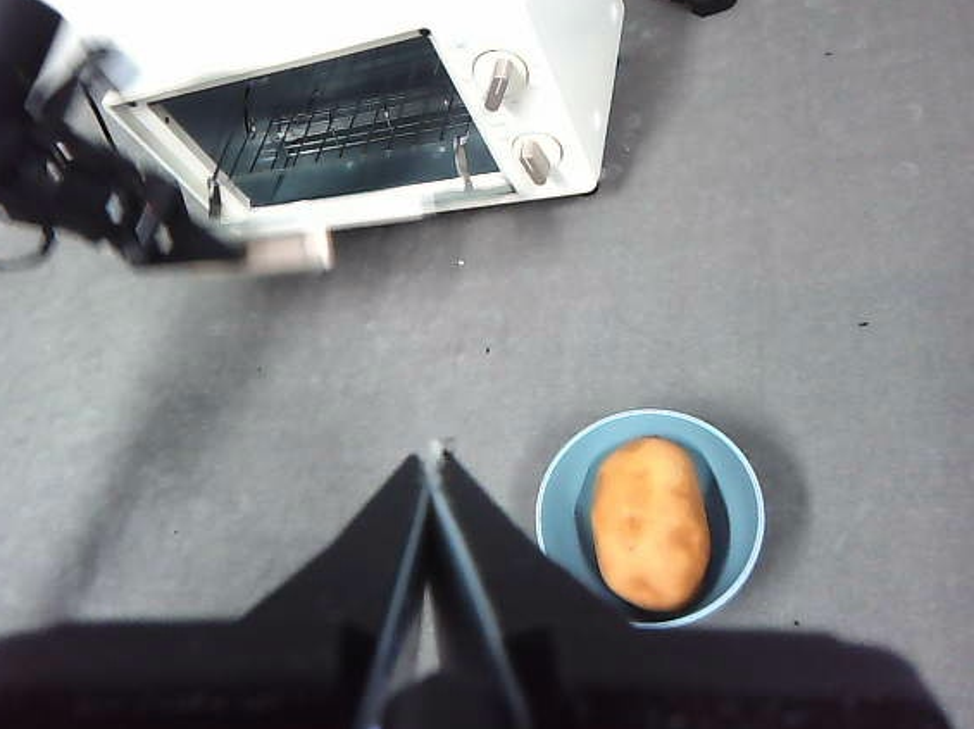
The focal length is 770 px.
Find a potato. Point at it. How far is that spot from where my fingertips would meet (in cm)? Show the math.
Where the fingertips would meet: pixel (435, 471), depth ≈ 13.4 cm
Potato: pixel (650, 526), depth ≈ 41.4 cm
Forward = object depth - fingertip depth = 41.4 - 13.4 = 28.0 cm
Right of the fingertips ≈ 11.4 cm
Down from the fingertips ≈ 8.3 cm
Straight-line distance = √(forward² + right² + down²) = √(28.0² + 11.4² + 8.3²) = 31.4 cm
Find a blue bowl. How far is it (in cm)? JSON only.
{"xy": [726, 478], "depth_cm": 43.5}
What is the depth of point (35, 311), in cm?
88.1
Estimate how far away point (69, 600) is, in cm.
63.1
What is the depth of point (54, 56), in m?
0.46
